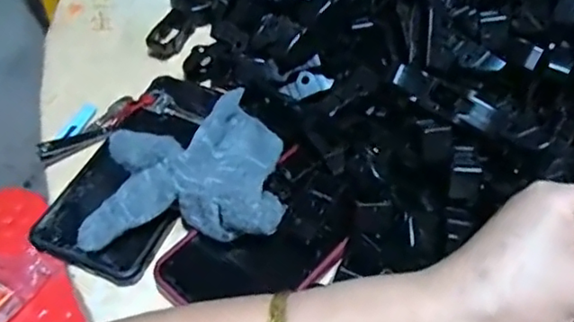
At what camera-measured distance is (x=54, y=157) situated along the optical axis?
41.5 cm

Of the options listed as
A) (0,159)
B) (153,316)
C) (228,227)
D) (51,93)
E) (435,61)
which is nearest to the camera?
(153,316)

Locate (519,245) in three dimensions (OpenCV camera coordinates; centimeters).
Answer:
(10.0, 3.6, 25.6)

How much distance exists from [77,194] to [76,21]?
0.199 m

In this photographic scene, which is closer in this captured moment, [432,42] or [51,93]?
[432,42]

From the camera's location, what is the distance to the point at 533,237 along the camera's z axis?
25.7 centimetres

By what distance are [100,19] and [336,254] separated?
12.36 inches

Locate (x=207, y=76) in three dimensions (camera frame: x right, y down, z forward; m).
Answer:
(-0.063, -0.067, 0.471)

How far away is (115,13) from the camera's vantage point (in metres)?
0.538

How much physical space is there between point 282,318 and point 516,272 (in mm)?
103

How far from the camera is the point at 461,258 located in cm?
26.5

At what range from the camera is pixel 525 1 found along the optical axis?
389 millimetres

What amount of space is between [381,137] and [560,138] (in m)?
0.107

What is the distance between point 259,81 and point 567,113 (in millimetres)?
199

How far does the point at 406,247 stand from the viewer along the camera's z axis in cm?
34.0

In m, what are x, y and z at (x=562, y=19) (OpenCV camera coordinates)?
(0.176, -0.090, 0.378)

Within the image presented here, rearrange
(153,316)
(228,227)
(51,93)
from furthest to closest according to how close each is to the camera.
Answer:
(51,93)
(228,227)
(153,316)

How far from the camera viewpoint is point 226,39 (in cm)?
47.0

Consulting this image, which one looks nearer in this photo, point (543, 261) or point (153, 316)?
point (543, 261)

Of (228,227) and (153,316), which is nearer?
(153,316)

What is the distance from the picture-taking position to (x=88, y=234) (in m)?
0.358

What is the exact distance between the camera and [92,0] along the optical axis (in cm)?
54.5
